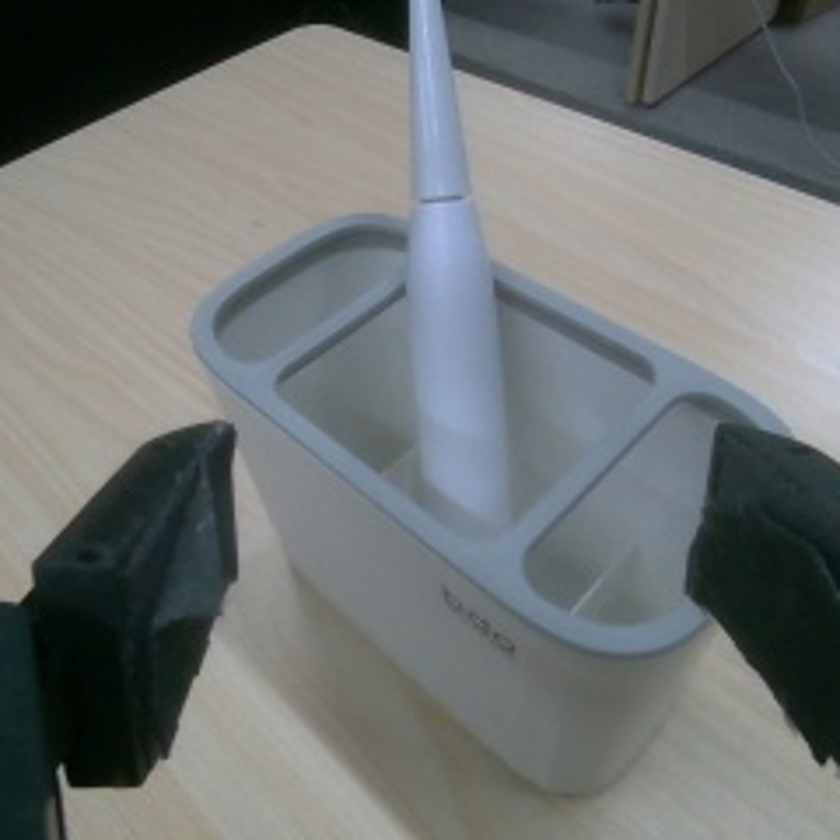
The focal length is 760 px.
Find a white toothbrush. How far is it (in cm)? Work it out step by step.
Pixel: (453, 334)
Edge pixels: (407, 268), (488, 261)
Size in pixels = √((488 - 407)² + (268 - 261)²) = 81 px
Actual size ≈ 2.1 cm
Distance = focal length · actual size / size in pixels = 760 · 2.1 / 81 = 19.7 cm
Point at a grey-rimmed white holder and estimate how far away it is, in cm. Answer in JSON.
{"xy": [428, 579], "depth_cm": 17.0}
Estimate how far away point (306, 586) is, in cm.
27.7
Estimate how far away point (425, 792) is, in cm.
23.0
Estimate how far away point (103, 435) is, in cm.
32.9
